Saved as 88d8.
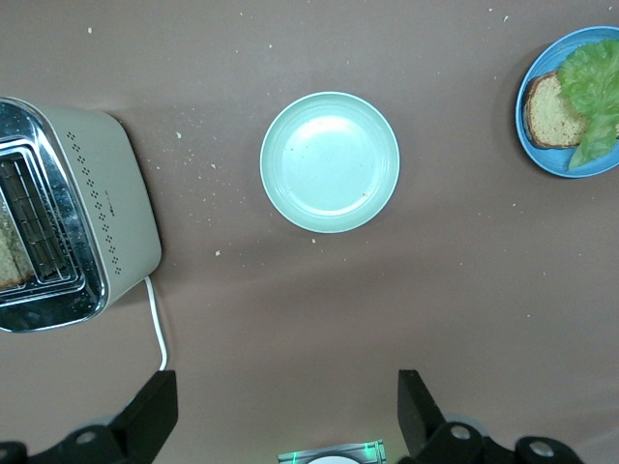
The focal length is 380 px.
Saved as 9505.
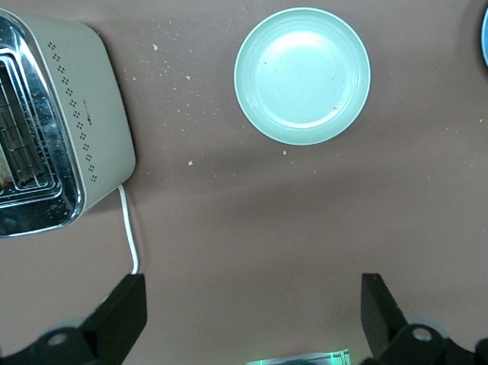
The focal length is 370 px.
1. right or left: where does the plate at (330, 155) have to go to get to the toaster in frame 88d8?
left
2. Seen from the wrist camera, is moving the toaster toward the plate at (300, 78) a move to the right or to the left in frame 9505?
right
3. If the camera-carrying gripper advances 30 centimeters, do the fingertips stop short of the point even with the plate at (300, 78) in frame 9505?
yes
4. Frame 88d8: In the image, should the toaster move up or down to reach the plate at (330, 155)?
up
